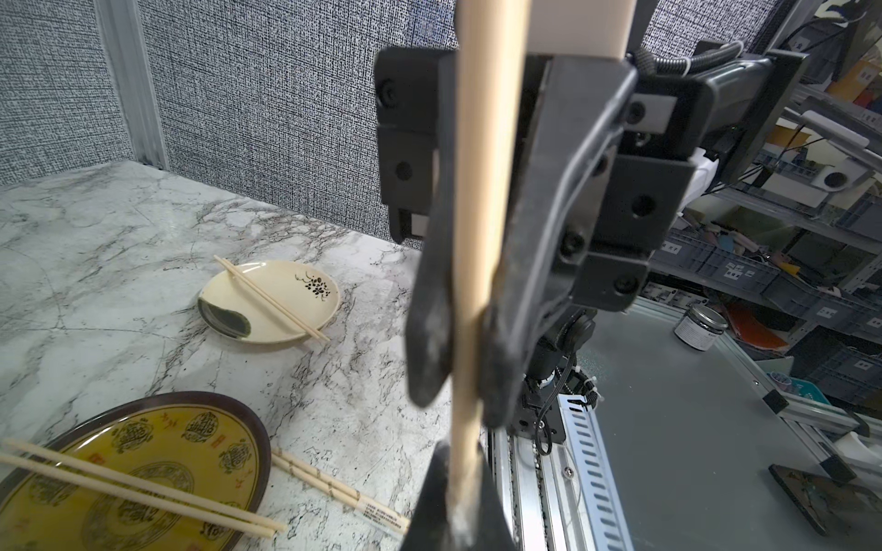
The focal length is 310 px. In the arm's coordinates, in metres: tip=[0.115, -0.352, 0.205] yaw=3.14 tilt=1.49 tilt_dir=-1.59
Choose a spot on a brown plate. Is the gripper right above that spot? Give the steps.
Brown plate: pixel (258, 444)
Going straight down, the gripper lands: below the picture
Gap right in the picture ~ -0.111 m
Gap up in the picture ~ 0.092 m
Picture right, in the arm's axes = (cos(yaw), sin(yaw)) = (cos(3.14), sin(3.14)) = (-1.000, 0.002)
Picture up, in the arm's axes = (-sin(yaw), cos(yaw)) = (-0.002, -1.000)
Move = gap right * picture right + gap up * picture up = -0.111 * (-1.000, 0.002) + 0.092 * (-0.002, -1.000) = (0.111, -0.092) m
New position = tip + move = (0.115, -0.352) + (0.111, -0.092) = (0.226, -0.444) m
Distance to move = sqrt(0.111**2 + (-0.092)**2) = 0.144 m
Lined up (within 0.02 m)? 0.144 >= 0.02, so no
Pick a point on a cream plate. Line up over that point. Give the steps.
Cream plate: pixel (282, 328)
Going straight down, the gripper lands: below the picture
Gap right in the picture ~ -0.151 m
Gap up in the picture ~ 0.223 m
Picture right, in the arm's axes = (cos(yaw), sin(yaw)) = (cos(3.14), sin(3.14)) = (-1.000, 0.002)
Picture up, in the arm's axes = (-sin(yaw), cos(yaw)) = (-0.002, -1.000)
Move = gap right * picture right + gap up * picture up = -0.151 * (-1.000, 0.002) + 0.223 * (-0.002, -1.000) = (0.151, -0.223) m
New position = tip + move = (0.115, -0.352) + (0.151, -0.223) = (0.266, -0.575) m
Distance to move = sqrt(0.151**2 + (-0.223)**2) = 0.269 m
Lined up to begin with (within 0.02 m)? 0.269 >= 0.02, so no
